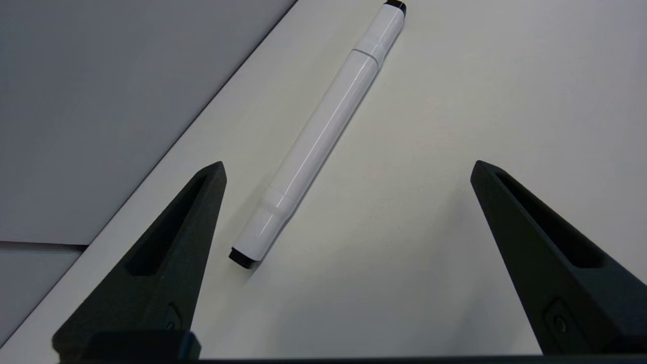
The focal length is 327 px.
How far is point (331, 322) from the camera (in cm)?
15.2
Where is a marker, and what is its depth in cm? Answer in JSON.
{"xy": [324, 129], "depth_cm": 15.9}
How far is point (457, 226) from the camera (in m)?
0.157
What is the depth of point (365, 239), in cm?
15.9
